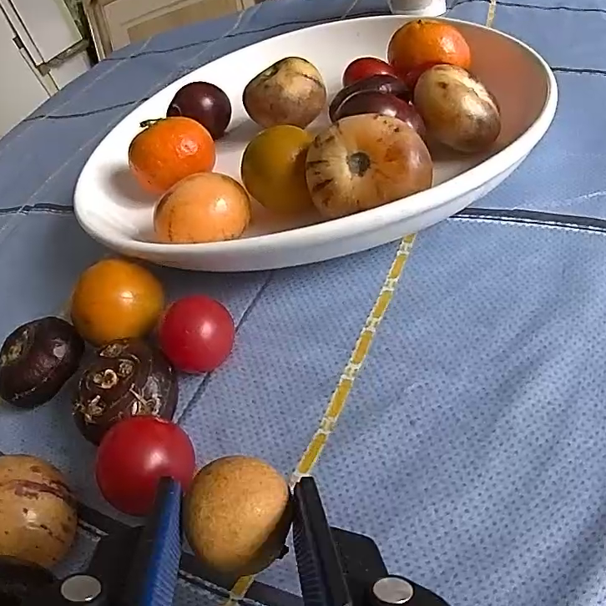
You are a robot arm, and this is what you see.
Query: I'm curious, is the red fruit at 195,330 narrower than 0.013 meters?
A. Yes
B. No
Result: B
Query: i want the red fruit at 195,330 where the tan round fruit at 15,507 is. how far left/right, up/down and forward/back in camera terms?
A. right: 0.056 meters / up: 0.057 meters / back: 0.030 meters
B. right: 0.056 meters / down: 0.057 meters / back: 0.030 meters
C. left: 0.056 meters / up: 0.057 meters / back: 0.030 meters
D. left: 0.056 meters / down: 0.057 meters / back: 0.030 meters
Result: D
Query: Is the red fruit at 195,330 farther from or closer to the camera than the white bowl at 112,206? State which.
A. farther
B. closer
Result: B
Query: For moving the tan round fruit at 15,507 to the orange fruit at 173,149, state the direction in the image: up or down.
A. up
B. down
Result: A
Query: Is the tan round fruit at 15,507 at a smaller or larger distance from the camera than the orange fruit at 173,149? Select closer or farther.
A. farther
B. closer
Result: B
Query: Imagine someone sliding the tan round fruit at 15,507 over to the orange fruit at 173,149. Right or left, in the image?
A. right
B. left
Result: A
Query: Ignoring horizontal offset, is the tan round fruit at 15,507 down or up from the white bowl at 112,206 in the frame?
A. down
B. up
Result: A
